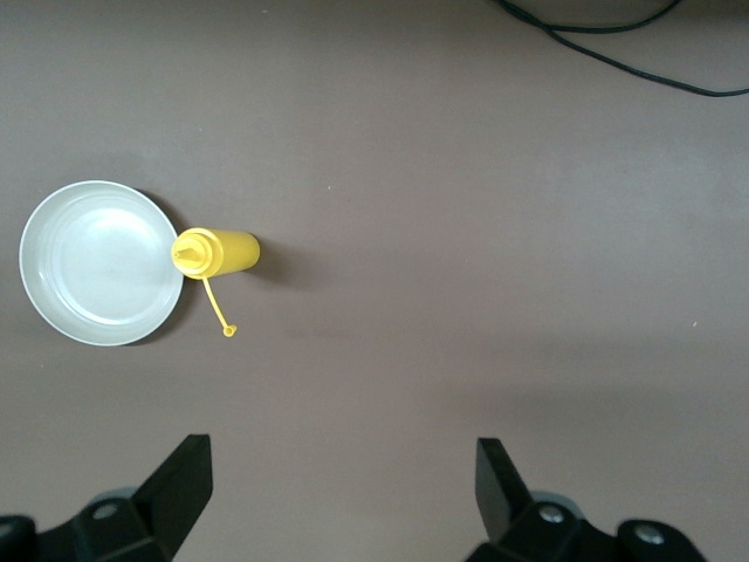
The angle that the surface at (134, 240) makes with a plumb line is 88 degrees.
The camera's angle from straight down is 6 degrees.
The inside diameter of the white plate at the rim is 7 inches.
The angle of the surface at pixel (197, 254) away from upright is 65 degrees.
